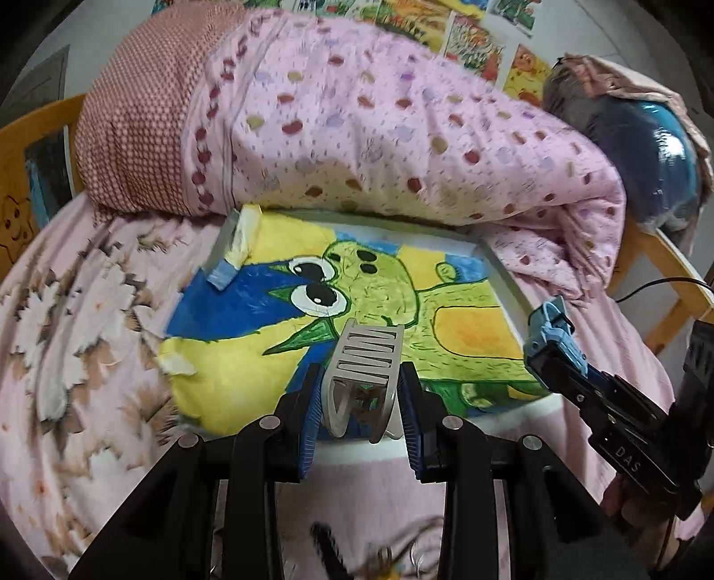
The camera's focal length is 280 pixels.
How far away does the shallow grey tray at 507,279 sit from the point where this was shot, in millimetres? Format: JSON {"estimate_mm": 328}
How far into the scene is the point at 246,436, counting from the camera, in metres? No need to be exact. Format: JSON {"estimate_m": 0.07}
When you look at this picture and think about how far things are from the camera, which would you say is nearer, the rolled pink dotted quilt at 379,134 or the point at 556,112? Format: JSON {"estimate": "rolled pink dotted quilt at 379,134"}
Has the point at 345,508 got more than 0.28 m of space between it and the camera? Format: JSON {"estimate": false}
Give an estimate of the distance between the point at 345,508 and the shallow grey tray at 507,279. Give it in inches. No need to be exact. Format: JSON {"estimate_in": 13}
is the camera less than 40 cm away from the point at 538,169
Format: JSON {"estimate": true}
